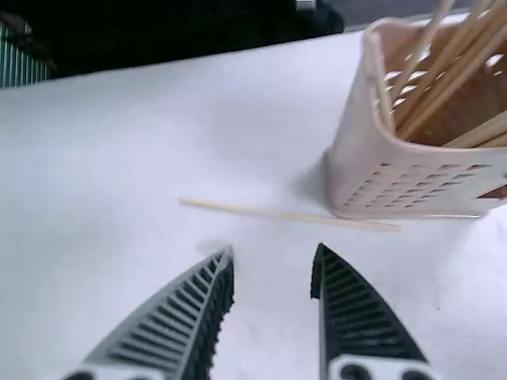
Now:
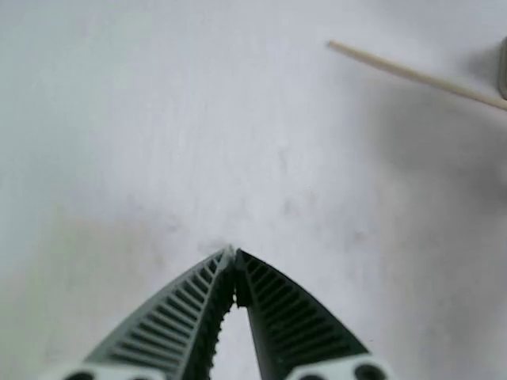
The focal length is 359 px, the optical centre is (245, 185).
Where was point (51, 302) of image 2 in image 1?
out of view
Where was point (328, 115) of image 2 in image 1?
hidden
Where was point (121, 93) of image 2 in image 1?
[21, 323]
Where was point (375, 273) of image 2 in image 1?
out of view
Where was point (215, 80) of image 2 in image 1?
[94, 286]
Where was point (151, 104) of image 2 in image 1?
[48, 325]
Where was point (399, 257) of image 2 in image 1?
out of view
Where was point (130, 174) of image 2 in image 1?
out of view
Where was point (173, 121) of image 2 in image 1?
[70, 335]
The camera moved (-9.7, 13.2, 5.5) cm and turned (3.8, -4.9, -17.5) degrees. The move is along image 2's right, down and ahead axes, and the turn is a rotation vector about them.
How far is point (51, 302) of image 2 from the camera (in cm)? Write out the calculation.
Match in image 1: out of view, so can't triangulate
Depth ≈ 20.0 cm
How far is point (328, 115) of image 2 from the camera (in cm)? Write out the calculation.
Match in image 1: hidden, so can't triangulate
Depth ≈ 22.7 cm
